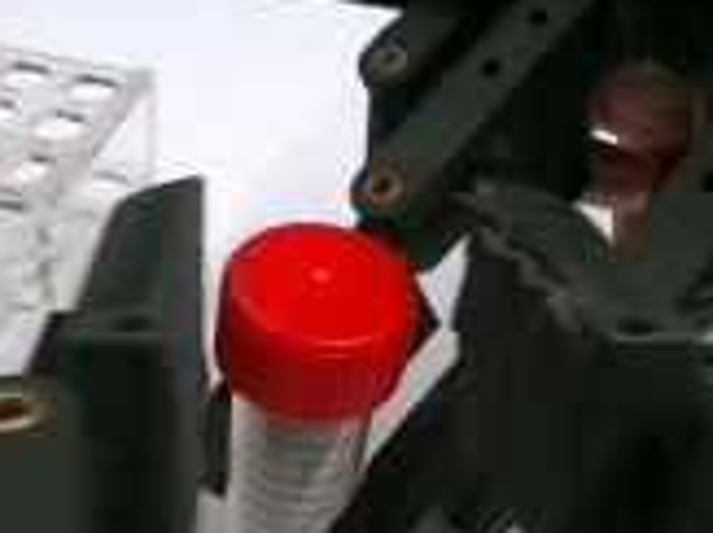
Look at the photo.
Which one's further back, the spot at pixel [636, 89] or the spot at pixel [312, 150]? Answer in a sentence. The spot at pixel [312, 150] is the farther one.
The spot at pixel [312, 150] from the spot at pixel [417, 482], distance? Tell me briefly. Estimated: 30.1 cm.
What is the true 3D distance from the spot at pixel [317, 404] to the spot at pixel [570, 277]? Answer in a sentence. It comes to 3.2 cm.
Camera distance of the spot at pixel [570, 277]? Answer in a sentence. That's 7.8 cm.
Depth ordering question: the spot at pixel [234, 10] in front of the spot at pixel [417, 482] relative to the camera? True or false? false
For this image, determine the depth of the spot at pixel [317, 404]. Answer in a sentence. The spot at pixel [317, 404] sits about 9.9 cm away.
How far do you reckon the spot at pixel [234, 10] is from the spot at pixel [636, 89]? Tell me briefly. Approximately 36.2 cm.
Quick one: depth of the spot at pixel [492, 168]? Tell me briefly. Looks like 14.9 cm.
